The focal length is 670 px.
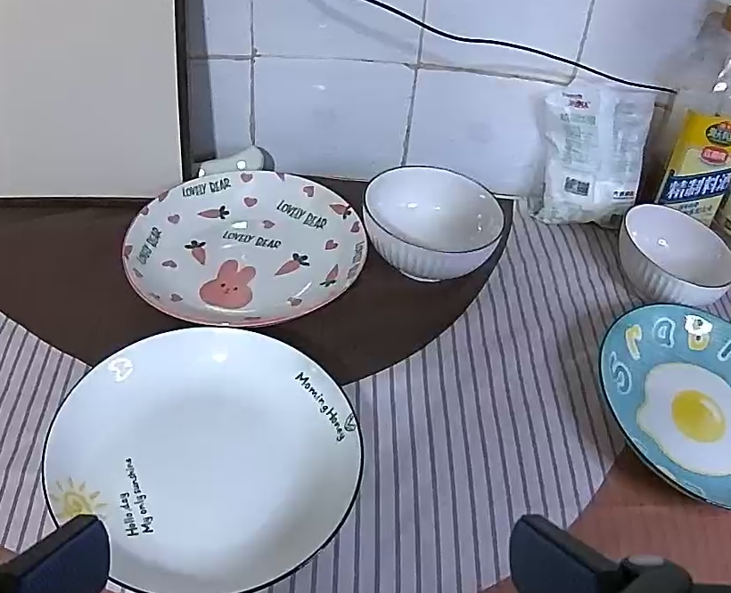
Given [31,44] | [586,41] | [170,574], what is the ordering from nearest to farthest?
[170,574] < [31,44] < [586,41]

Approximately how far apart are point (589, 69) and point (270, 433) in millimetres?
439

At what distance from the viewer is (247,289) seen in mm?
518

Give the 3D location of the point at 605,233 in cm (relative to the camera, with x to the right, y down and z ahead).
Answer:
(24.3, -6.8, 64.0)

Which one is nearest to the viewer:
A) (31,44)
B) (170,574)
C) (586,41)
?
(170,574)

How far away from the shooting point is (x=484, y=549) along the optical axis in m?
0.39

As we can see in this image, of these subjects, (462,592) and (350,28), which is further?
(350,28)

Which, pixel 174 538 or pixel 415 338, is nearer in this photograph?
pixel 174 538

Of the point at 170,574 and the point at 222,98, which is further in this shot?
the point at 222,98

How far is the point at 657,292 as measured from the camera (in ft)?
1.76

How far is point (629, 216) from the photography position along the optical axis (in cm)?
57.5

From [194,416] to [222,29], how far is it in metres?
0.35

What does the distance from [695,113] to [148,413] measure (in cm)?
52.5

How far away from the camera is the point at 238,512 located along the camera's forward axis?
38.2cm

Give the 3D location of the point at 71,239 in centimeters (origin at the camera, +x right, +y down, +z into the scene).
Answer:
(-26.3, -5.7, 55.6)

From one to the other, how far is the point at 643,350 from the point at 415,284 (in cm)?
19.7

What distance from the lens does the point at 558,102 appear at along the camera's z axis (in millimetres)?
584

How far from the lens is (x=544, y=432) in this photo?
1.493ft

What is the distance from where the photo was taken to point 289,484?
0.40 meters

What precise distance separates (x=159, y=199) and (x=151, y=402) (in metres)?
0.21

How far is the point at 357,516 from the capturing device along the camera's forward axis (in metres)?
0.39

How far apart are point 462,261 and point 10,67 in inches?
17.06

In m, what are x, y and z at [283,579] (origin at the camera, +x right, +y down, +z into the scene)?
(-0.043, 0.154, 0.335)
